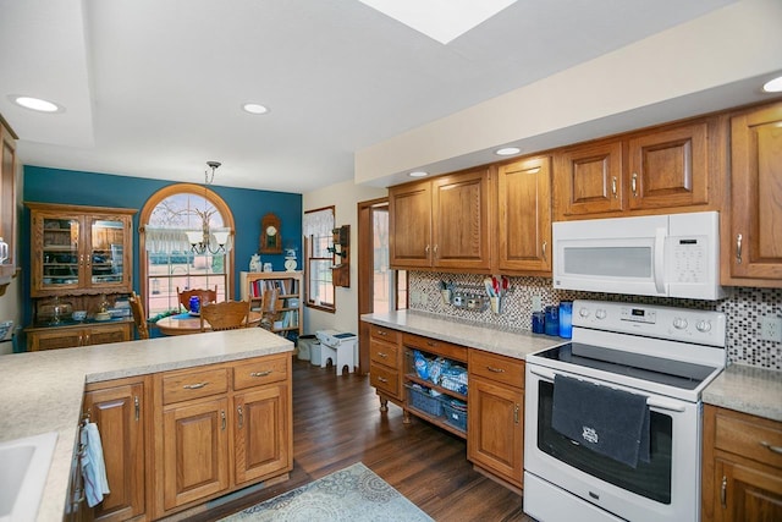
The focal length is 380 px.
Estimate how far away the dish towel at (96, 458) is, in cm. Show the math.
Opposite edges: (85, 420), (99, 504)
True span ≈ 36.3 cm
Span in pixels = √((99 − 85)² + (504 − 420)²) = 85 px
Distance = focal length × true span / span in pixels = 380 × 36.3 / 85 = 162.3 cm
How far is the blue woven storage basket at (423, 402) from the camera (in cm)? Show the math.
Opposite edges: (408, 394), (442, 406)
True span ≈ 30.0 cm
Span in pixels = √((442 − 408)² + (406 − 394)²) = 36 px
Distance = focal length × true span / span in pixels = 380 × 30.0 / 36 = 316.7 cm
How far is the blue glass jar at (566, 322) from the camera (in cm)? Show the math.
Opposite edges: (566, 300), (564, 338)
True span ≈ 26.0 cm
Span in pixels = √((566 − 564)² + (338 − 300)²) = 38 px
Distance = focal length × true span / span in pixels = 380 × 26.0 / 38 = 260.0 cm
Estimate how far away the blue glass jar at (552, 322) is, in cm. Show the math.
Opposite edges: (552, 305), (551, 336)
True span ≈ 21.1 cm
Span in pixels = √((552 − 551)² + (336 − 305)²) = 31 px
Distance = focal length × true span / span in pixels = 380 × 21.1 / 31 = 258.6 cm
